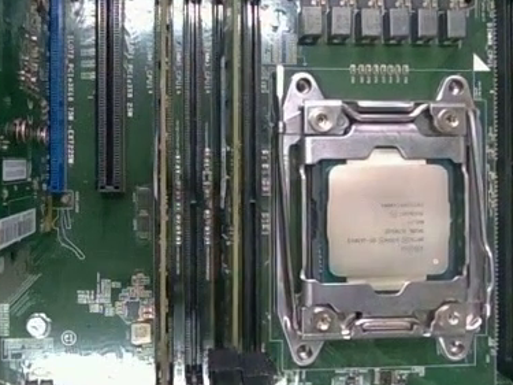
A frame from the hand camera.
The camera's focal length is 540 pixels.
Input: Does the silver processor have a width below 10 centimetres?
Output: yes
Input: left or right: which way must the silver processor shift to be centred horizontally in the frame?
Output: left
